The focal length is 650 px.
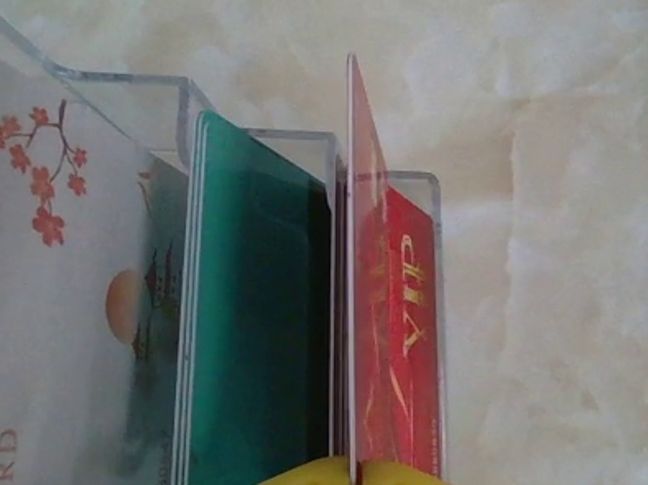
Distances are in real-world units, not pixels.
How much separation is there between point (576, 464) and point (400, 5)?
0.465ft

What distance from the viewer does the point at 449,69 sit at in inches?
7.62

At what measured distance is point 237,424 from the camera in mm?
102

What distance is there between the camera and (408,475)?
8.3 cm

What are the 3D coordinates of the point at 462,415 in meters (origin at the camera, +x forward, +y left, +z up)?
(0.168, -0.037, -0.046)

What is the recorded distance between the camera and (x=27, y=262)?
0.092m

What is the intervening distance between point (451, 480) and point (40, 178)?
0.404 ft

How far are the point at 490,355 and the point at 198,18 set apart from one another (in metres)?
0.132

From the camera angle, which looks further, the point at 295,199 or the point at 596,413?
the point at 596,413

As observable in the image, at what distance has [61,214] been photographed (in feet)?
0.324

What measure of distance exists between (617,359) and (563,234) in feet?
0.122

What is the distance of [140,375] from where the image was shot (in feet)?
0.365

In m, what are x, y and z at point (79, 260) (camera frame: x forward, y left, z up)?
(0.101, 0.038, -0.003)

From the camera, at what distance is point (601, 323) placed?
174 mm

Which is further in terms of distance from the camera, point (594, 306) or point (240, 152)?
point (594, 306)

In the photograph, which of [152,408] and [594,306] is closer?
[152,408]

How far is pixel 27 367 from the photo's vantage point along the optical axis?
0.090 meters

